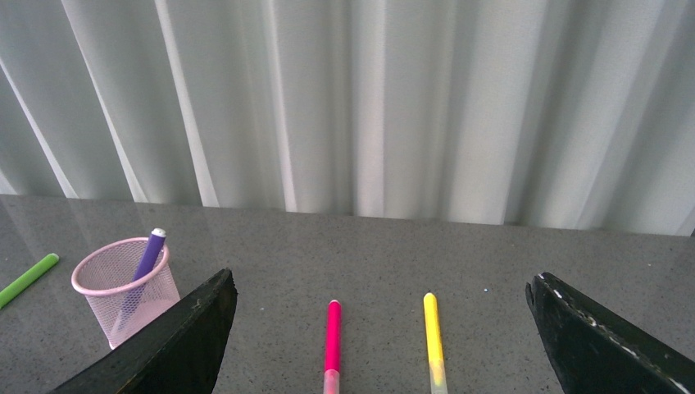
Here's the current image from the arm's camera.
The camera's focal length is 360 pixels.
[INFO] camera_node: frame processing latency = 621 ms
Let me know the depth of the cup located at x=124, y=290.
349 millimetres
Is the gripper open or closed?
Open
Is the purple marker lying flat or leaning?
Leaning inside the holder
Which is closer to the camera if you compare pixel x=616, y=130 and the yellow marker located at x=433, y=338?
the yellow marker located at x=433, y=338
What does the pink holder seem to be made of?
Metal mesh
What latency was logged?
The logged frame processing latency was 621 ms.
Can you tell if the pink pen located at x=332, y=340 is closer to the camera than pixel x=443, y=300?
yes
